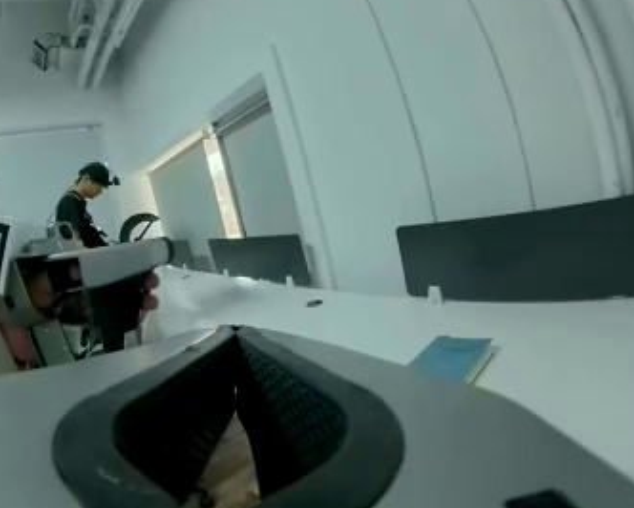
The camera is separated from the notebook at (455, 359) by 66 cm.
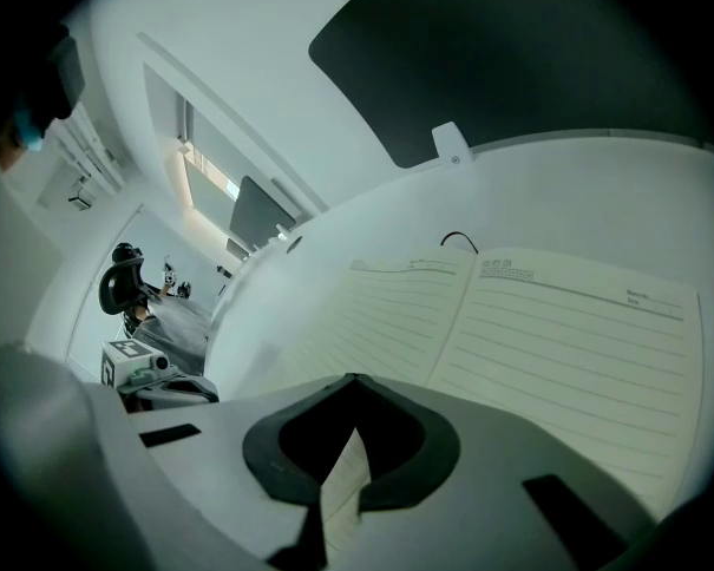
The camera is separated from the surface at (500, 384) by 7 cm.
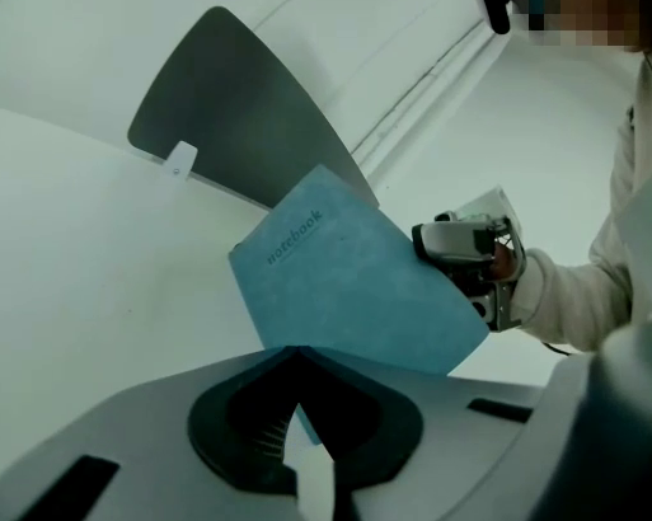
The camera is separated from the surface at (270, 169) by 38 cm.
